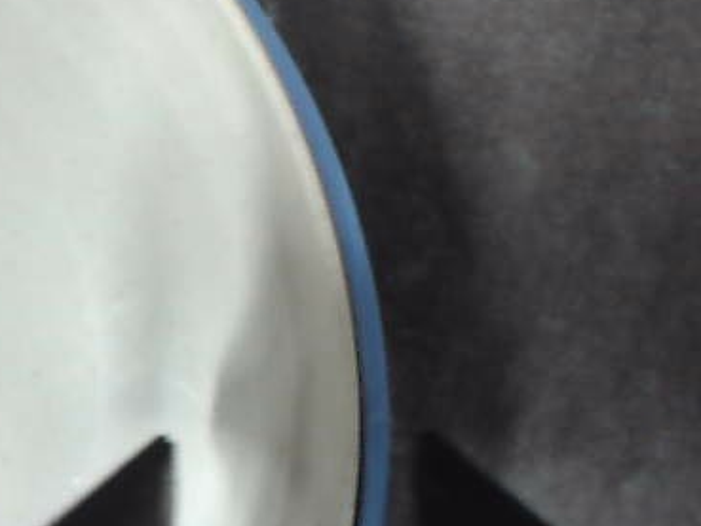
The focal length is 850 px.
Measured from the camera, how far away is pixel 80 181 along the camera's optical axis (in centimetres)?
13.6

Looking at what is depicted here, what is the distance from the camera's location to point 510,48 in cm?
13.4

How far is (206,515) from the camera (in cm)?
13.1

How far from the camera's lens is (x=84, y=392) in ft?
0.451

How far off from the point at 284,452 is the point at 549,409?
4.1cm

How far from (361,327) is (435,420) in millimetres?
31

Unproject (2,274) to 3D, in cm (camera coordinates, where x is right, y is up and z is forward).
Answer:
(-5.8, -0.2, 14.0)

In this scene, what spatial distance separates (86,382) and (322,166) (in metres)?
0.057

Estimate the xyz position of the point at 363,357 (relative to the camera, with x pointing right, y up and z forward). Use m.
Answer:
(0.002, -0.012, 0.111)

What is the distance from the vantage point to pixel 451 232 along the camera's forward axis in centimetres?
13.5

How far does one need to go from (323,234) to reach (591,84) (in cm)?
4.9

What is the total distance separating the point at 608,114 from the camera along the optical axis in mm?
131

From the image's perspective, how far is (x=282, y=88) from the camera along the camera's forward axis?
11.0 cm

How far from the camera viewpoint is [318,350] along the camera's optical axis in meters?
0.118

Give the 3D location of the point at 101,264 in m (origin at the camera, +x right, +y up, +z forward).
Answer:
(-0.040, 0.000, 0.136)

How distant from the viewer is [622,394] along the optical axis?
131 mm
